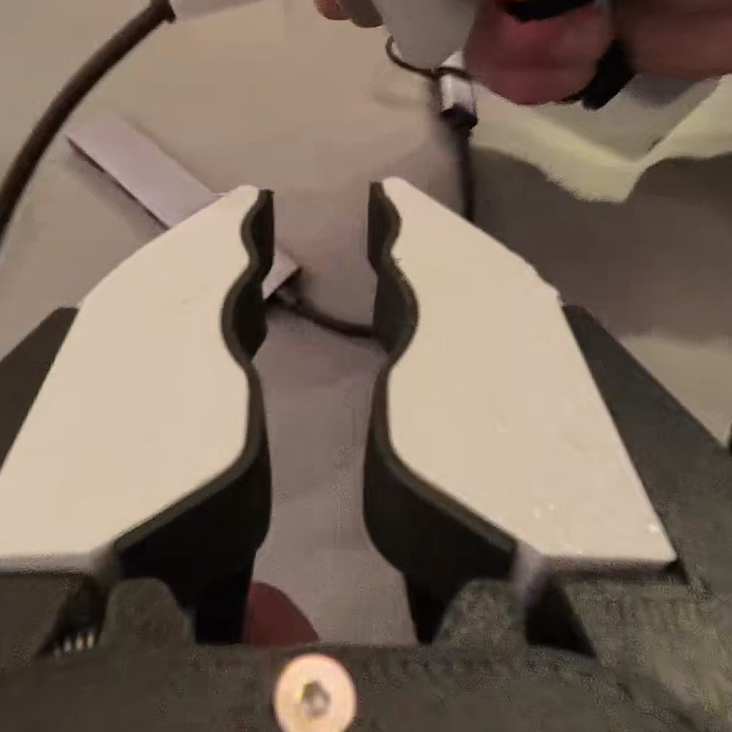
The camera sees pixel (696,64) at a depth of 20.1 centimetres.
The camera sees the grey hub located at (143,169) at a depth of 22.8 centimetres.
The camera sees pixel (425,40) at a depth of 15.2 centimetres.
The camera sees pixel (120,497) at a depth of 7.0 centimetres.
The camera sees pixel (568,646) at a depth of 6.6 centimetres.
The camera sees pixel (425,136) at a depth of 25.7 centimetres.
